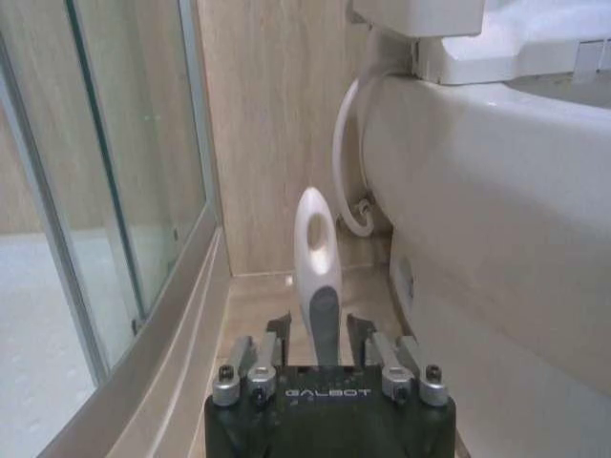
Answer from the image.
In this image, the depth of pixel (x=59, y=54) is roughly thirty-two centimetres.
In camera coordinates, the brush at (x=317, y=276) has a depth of sixteen centimetres.
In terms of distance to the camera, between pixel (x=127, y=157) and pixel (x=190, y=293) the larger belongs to pixel (x=190, y=293).
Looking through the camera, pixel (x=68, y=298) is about thirty-five centimetres away.
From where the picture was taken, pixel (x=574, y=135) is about twenty-four centimetres away.
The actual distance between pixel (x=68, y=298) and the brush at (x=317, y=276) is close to thirty-four centimetres.
